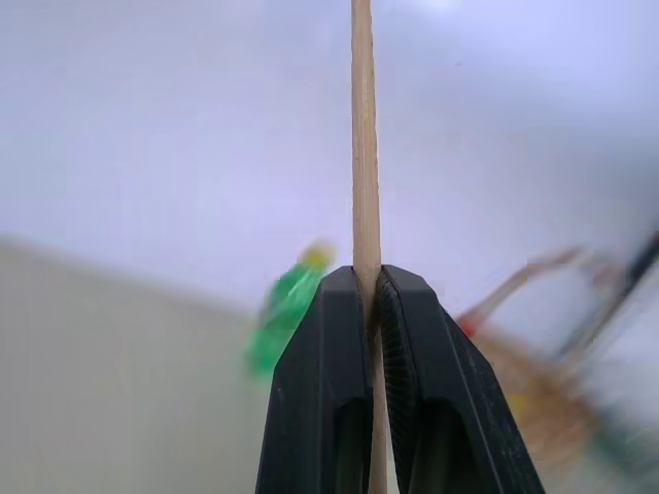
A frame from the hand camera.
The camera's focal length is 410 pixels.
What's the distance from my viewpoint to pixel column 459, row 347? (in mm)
About 69 millimetres.
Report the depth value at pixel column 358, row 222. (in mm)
Maybe 101 millimetres.
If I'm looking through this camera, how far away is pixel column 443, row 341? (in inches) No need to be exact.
Pixel column 443, row 341 sits about 3 inches away.
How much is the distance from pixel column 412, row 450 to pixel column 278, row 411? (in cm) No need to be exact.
Best guess: 2 centimetres.
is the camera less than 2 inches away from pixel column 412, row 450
Nope.
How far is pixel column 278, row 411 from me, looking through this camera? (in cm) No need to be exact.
About 6 centimetres from the camera.
